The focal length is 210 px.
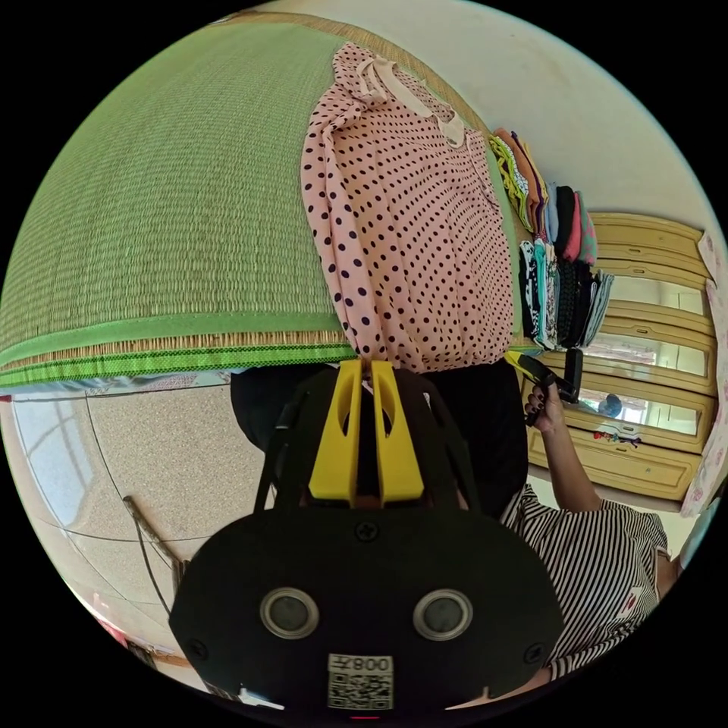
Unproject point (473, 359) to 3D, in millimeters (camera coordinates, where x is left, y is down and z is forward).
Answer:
(-188, -22, 350)

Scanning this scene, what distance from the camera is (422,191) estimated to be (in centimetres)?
23.5

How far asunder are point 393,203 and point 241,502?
1.095 m

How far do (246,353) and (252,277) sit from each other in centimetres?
6.4

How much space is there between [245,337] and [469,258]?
366mm

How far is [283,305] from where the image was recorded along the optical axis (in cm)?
17.1

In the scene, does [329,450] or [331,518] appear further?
[329,450]

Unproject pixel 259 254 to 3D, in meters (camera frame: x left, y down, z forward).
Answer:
(0.091, -0.100, 0.153)

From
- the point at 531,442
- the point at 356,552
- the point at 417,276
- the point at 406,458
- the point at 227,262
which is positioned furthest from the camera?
the point at 531,442

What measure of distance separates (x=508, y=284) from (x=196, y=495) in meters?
1.278

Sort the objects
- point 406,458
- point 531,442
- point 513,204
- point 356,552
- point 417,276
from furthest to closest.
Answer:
point 531,442
point 513,204
point 417,276
point 406,458
point 356,552

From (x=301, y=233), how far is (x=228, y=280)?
0.082 metres

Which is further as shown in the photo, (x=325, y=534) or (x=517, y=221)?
(x=517, y=221)

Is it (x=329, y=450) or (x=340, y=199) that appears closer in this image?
(x=329, y=450)

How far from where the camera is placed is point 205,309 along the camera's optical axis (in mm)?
132

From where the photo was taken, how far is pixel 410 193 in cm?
22.3

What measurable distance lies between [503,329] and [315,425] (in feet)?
1.531

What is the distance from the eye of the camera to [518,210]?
567mm

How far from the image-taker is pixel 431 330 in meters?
0.262

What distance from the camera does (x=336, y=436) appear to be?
80 mm

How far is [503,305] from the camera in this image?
1.358 ft

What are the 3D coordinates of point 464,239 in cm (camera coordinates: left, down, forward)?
(-16.6, -22.6, 30.2)

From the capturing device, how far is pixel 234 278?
144 millimetres
